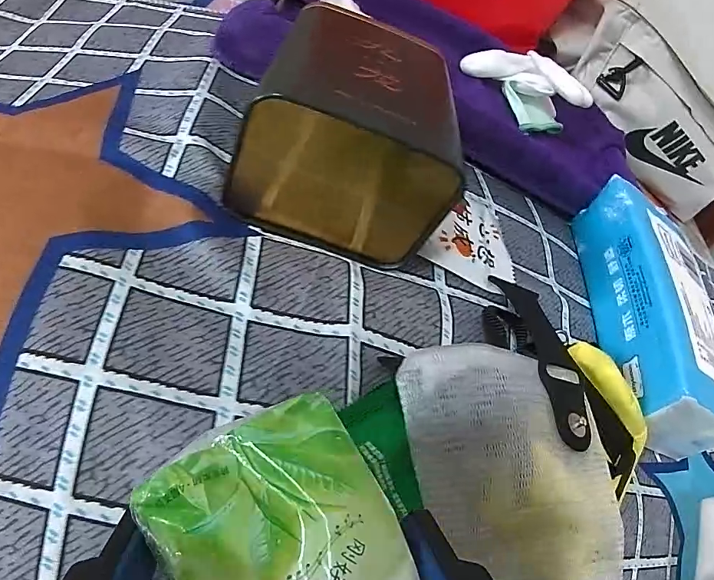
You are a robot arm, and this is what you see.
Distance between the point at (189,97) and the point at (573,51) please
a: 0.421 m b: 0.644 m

a

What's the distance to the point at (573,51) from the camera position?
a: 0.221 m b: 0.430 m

b

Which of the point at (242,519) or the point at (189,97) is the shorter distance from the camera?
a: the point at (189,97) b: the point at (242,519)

b

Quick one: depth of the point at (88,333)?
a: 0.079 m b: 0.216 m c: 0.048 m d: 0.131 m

d

